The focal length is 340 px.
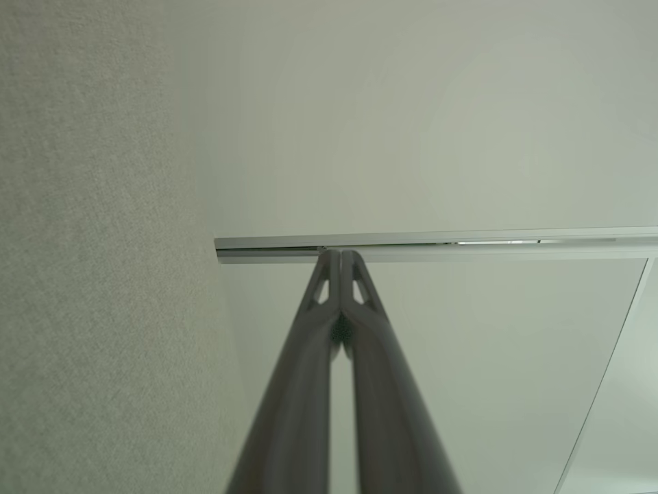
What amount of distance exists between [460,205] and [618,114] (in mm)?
330

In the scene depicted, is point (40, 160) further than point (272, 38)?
No

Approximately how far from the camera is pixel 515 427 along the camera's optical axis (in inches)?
34.33

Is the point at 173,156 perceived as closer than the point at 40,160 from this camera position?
No

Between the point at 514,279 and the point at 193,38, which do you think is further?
the point at 514,279

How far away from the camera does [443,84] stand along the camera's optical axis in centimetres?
58.8

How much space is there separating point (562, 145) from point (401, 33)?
0.374 metres

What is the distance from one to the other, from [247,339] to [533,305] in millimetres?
690

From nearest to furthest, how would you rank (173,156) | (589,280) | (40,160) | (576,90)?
(40,160), (173,156), (576,90), (589,280)

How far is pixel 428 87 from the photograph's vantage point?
0.593 meters

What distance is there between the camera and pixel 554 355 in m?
0.782

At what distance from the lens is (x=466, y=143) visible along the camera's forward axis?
629mm

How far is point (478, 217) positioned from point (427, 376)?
426 mm

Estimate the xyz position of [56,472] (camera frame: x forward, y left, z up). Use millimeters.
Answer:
(174, 140, -116)

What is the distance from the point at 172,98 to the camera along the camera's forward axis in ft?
1.014

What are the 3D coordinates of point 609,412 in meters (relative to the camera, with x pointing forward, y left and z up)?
(0.798, -0.716, -0.426)

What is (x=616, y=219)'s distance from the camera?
0.641 m

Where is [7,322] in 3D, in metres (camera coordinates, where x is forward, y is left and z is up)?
(0.153, 0.145, -0.034)

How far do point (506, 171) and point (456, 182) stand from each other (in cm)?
9.9

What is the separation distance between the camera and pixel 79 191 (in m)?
0.197

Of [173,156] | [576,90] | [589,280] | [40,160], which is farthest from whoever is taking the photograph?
[589,280]

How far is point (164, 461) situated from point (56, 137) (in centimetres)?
24.2

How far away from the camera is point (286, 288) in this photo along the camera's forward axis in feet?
2.630
